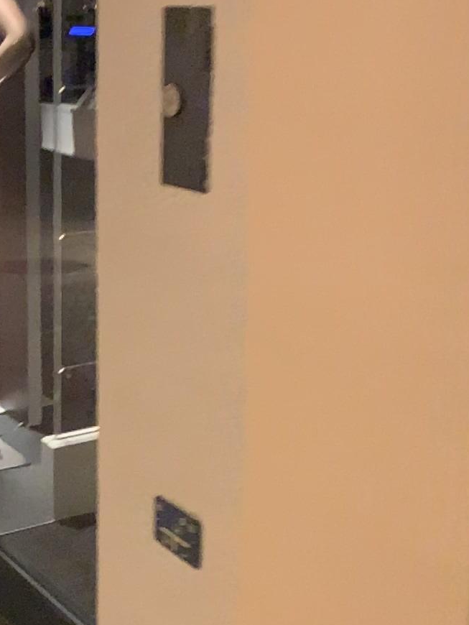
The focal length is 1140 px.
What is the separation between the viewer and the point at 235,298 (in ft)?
4.41

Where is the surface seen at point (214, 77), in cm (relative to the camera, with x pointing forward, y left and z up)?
(134, 2, 27)

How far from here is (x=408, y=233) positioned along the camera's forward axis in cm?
109

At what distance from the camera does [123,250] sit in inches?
60.1

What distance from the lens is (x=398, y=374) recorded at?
1.12 m

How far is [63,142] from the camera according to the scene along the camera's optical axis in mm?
2474

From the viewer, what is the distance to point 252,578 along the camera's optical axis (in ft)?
4.57

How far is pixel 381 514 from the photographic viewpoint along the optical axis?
117 centimetres

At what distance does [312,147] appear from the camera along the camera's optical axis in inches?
46.7

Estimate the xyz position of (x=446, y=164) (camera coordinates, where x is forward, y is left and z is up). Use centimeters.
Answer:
(103, -18, 13)

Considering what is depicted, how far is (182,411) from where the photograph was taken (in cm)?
150
